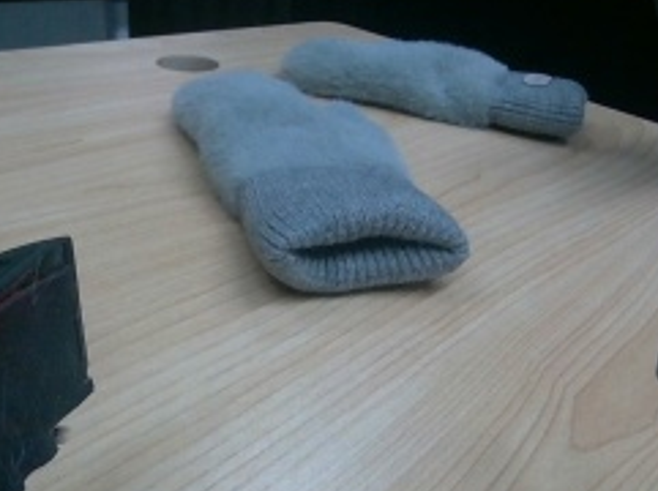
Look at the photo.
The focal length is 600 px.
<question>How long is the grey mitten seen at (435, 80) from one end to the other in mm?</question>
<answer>210 millimeters</answer>
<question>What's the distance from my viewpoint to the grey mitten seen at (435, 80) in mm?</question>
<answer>415 millimeters</answer>
